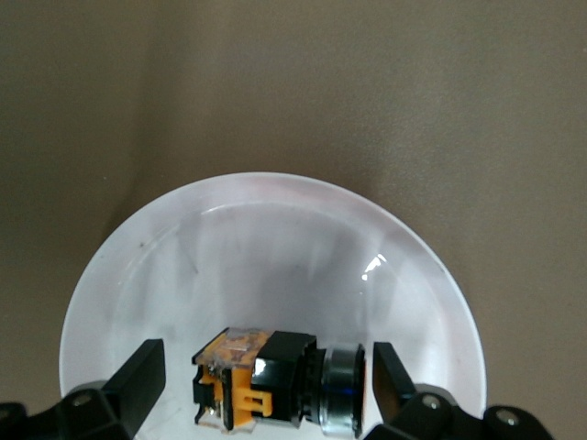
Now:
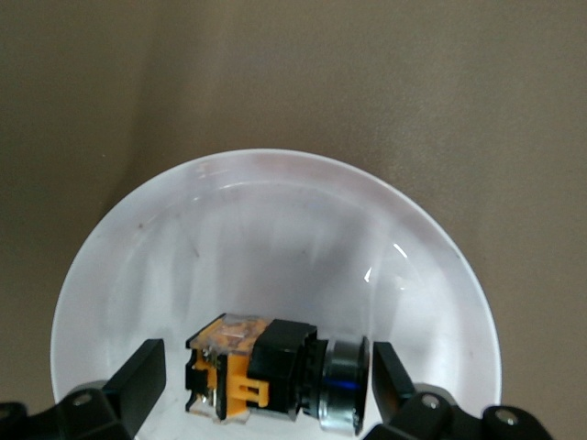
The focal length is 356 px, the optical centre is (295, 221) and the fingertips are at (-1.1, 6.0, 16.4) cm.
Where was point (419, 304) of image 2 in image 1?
[409, 314]
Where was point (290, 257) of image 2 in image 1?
[287, 271]
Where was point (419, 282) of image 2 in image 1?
[408, 293]
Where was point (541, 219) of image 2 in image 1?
[524, 231]
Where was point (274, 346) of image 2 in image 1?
[275, 358]
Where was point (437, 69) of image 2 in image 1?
[421, 89]
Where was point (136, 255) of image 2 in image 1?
[138, 272]
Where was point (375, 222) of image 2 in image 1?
[365, 238]
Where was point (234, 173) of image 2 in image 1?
[230, 194]
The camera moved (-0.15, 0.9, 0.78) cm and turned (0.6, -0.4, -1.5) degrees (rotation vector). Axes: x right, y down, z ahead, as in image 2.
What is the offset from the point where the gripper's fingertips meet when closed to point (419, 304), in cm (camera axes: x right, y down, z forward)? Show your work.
Same point in image 1: (409, 314)
Lens distortion: small
With the camera's turn undone = (409, 314) rotated by (-0.6, 0.4, 1.5) degrees = (410, 321)
Disparity in y = 321 - 304 = 17 px
Pixels from centre = 321 - 221 = 100 px
Depth = (focal length * move down - pixels from centre * move ahead) / disparity = (356 * 0.9 - 100 * 0.78) / 17 = (320.4 - 78) / 17 = 242.4 / 17 = 14.3 cm
Right of the camera = (x - centre x) * depth / focal length = (419 - 295) * 14.3 / 356 = 5.0 cm
Down from the camera = (y - centre y) * depth / focal length = (304 - 221) * 14.3 / 356 = 3.3 cm
From the fingertips = (right, down, depth) - fingertips = (5.0, 3.3, 14.3) - (-1.1, 6.0, 16.4) = (6.1, -2.7, -2.1) cm
Between the fingers? no
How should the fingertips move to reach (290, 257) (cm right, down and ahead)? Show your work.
Same point in image 1: (287, 271)
Lens distortion: small
With the camera's turn undone = (287, 271) rotated by (-0.6, 0.4, 1.5) degrees = (288, 275)
Disparity in y = 275 - 257 = 18 px
Pixels from centre = 275 - 221 = 54 px
Depth = (focal length * move down - pixels from centre * move ahead) / disparity = (356 * 0.9 - 54 * 0.78) / 18 = (320.4 - 42.12) / 18 = 278.28 / 18 = 15.5 cm
Right of the camera = (x - centre x) * depth / focal length = (290 - 295) * 15.5 / 356 = -0.2 cm
Down from the camera = (y - centre y) * depth / focal length = (257 - 221) * 15.5 / 356 = 1.6 cm
From the fingertips = (right, down, depth) - fingertips = (-0.2, 1.6, 15.5) - (-1.1, 6.0, 16.4) = (0.9, -4.4, -0.9) cm
Between the fingers? no
